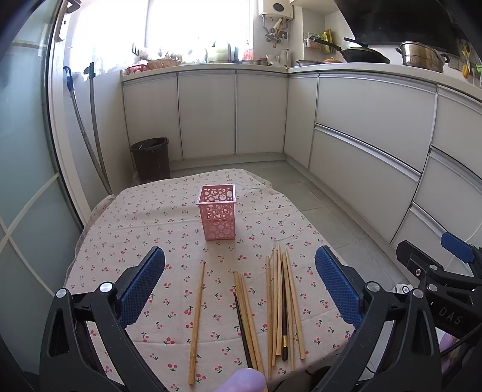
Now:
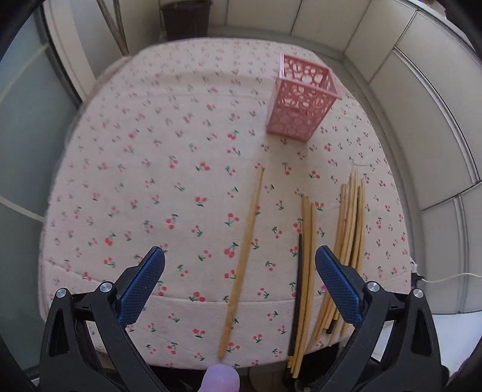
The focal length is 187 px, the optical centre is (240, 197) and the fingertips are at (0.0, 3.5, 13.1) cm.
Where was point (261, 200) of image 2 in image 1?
[205, 280]
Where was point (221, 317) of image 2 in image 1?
[187, 354]
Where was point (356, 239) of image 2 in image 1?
[286, 289]
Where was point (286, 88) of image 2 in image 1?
[203, 209]
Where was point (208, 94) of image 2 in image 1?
[168, 223]
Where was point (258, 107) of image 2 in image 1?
[200, 225]
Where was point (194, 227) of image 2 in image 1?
[164, 300]
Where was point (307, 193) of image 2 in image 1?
[237, 269]
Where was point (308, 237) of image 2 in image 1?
[241, 296]
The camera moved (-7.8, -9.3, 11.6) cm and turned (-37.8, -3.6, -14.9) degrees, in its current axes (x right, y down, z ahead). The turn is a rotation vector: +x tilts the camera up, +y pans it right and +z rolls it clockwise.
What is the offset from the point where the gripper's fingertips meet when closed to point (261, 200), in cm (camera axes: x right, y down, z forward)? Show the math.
Match in image 1: (205, 280)
Lens distortion: too large to triangulate
Depth by eye ≈ 22.6 cm
Right of the camera = (x − centre x) × depth ÷ focal length = (261 − 240) × 22.6 ÷ 187 = 2.5 cm
Down from the camera = (y − centre y) × depth ÷ focal length = (200 − 197) × 22.6 ÷ 187 = 0.4 cm
From the fingertips = (right, down, depth) − fingertips = (2.5, 0.4, 22.6) − (0.0, 3.5, 13.1) = (2.5, -3.1, 9.5) cm
Between the fingers? no
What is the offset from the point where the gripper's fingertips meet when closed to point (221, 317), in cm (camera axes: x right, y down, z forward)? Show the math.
Match in image 1: (187, 354)
Lens distortion: too large to triangulate
Depth by eye ≈ 17.4 cm
Right of the camera ≈ -2.1 cm
Down from the camera ≈ 13.3 cm
From the fingertips = (right, down, depth) − fingertips = (-2.1, 13.3, 17.4) − (0.0, 3.5, 13.1) = (-2.1, 9.8, 4.3) cm
Between the fingers? no
